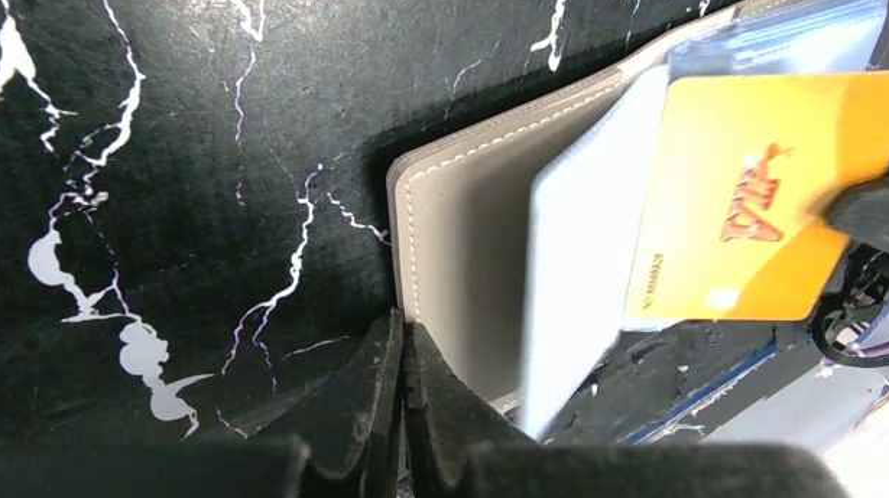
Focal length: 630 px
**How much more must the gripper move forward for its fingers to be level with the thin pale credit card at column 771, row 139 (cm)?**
about 3.3 centimetres

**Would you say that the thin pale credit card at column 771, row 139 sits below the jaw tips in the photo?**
no

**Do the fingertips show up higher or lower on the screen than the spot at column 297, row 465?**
higher

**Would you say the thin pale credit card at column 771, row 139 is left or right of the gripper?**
right

